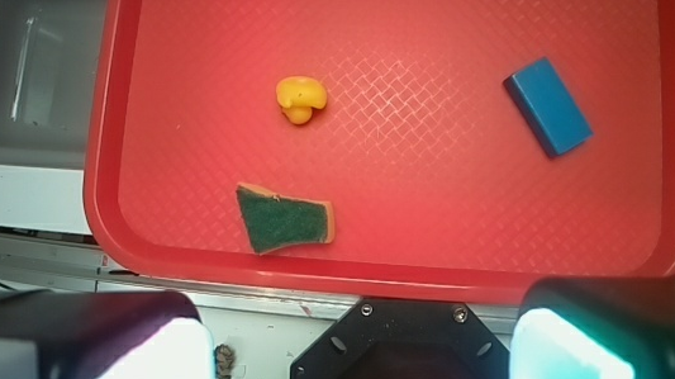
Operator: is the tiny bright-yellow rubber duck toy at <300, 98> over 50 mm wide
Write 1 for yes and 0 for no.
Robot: 0
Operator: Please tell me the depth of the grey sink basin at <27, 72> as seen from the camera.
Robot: 292 mm or so.
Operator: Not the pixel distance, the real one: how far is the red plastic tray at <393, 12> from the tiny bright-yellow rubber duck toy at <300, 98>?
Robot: Roughly 92 mm.
